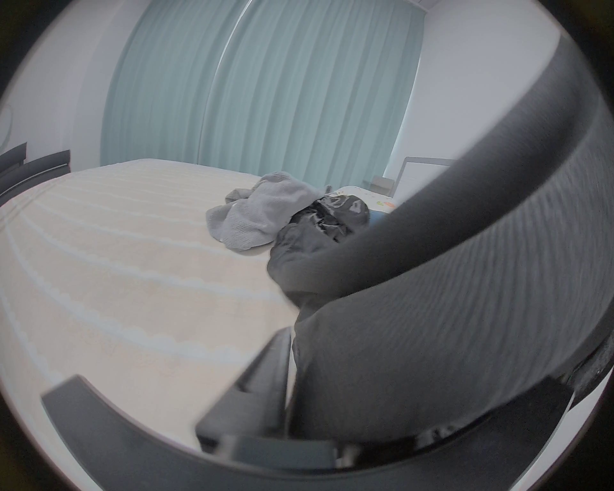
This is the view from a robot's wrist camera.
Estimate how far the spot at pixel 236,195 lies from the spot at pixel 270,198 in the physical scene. Roughly 15.9 centimeters in a straight line.
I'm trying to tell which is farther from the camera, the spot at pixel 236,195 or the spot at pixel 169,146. The spot at pixel 169,146, by depth.
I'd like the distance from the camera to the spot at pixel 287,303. About 18.3 centimeters from the camera.
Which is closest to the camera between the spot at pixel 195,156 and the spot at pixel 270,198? Closer: the spot at pixel 270,198
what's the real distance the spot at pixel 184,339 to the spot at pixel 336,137 Estimated: 155.4 centimeters.
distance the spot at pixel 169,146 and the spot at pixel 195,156 ~33.3 centimeters
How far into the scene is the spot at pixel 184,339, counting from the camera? It's about 10.9 centimeters away.
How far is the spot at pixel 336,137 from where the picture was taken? Estimated at 124.7 centimeters.
